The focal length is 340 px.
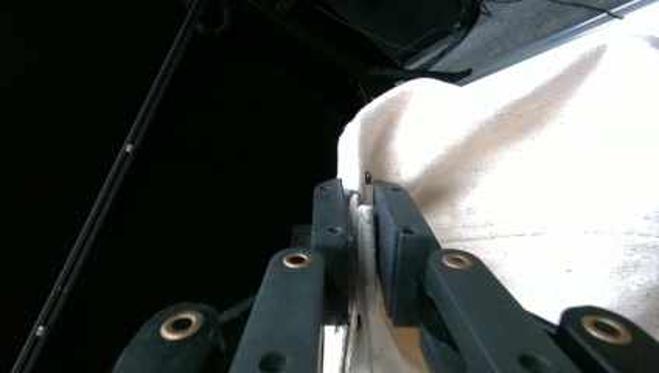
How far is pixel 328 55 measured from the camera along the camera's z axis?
1.420 m

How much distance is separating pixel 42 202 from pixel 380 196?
1.103 metres

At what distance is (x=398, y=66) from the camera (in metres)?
1.622

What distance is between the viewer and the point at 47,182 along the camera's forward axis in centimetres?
89.2

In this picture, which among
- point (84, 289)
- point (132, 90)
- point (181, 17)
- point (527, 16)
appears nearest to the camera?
point (84, 289)

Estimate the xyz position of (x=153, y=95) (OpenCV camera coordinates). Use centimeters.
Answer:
(-54.9, -28.3, 105.0)

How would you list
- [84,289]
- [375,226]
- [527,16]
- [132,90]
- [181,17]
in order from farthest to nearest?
[527,16] > [181,17] > [132,90] > [84,289] > [375,226]

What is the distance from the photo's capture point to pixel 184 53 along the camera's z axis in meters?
1.129

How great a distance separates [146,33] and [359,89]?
0.870 m

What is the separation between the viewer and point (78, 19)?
3.171ft

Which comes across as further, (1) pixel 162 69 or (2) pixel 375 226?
(1) pixel 162 69

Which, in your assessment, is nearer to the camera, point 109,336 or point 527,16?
point 109,336

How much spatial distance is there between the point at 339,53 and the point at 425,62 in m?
0.491

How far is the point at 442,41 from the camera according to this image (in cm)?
162.0

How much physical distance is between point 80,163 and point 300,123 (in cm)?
75.4

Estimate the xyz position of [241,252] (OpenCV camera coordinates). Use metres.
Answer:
(-0.306, 0.233, 1.186)

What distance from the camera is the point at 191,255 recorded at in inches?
42.90

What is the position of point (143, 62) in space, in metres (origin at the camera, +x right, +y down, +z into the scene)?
(-0.581, -0.387, 1.053)

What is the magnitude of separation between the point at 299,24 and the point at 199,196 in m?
0.785

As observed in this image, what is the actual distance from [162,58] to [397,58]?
1099mm

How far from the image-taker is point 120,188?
98.7 centimetres

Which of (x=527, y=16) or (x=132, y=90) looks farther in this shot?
(x=527, y=16)

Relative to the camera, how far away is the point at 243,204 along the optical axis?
1204mm
